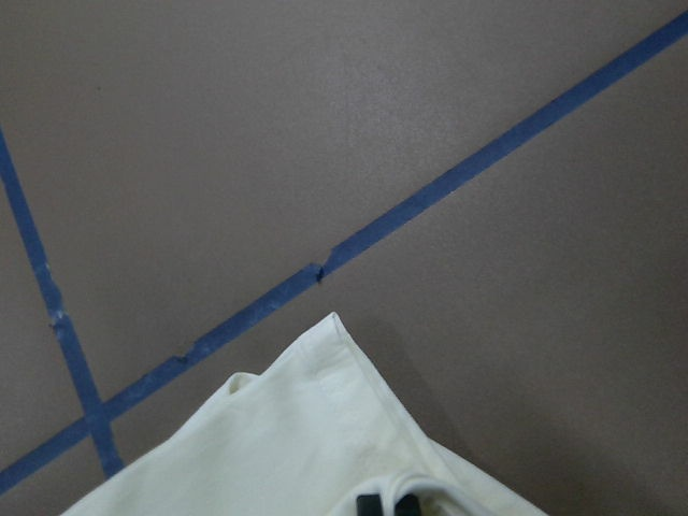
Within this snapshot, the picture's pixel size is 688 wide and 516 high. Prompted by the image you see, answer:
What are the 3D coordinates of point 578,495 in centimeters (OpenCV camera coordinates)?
(8.6, 8.8, 18.2)

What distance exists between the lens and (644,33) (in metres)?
0.238

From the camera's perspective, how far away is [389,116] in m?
0.256

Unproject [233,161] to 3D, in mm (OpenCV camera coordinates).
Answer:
(-60, -51, 270)

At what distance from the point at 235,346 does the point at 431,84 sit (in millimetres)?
164

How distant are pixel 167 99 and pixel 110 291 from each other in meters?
0.120

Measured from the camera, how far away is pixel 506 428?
195mm

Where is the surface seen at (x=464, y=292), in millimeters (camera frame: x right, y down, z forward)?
(52, 16, 217)

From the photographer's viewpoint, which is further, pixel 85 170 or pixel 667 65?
pixel 85 170

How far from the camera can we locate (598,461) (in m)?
0.184

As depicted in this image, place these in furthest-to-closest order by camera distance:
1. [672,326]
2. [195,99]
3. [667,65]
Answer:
[195,99]
[667,65]
[672,326]

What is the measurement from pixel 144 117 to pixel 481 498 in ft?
0.875

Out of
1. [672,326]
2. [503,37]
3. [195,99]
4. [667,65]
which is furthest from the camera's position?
[195,99]

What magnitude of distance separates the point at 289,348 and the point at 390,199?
0.085m

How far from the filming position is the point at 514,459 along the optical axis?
0.191m

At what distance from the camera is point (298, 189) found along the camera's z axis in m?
0.254

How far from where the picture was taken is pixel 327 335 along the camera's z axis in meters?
0.217

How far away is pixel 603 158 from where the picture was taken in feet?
0.729

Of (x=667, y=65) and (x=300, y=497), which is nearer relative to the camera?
(x=300, y=497)

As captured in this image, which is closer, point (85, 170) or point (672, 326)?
point (672, 326)

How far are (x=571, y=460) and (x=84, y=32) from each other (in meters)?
0.377

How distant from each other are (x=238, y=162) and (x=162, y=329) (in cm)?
9.5

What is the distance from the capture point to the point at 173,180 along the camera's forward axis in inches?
10.82
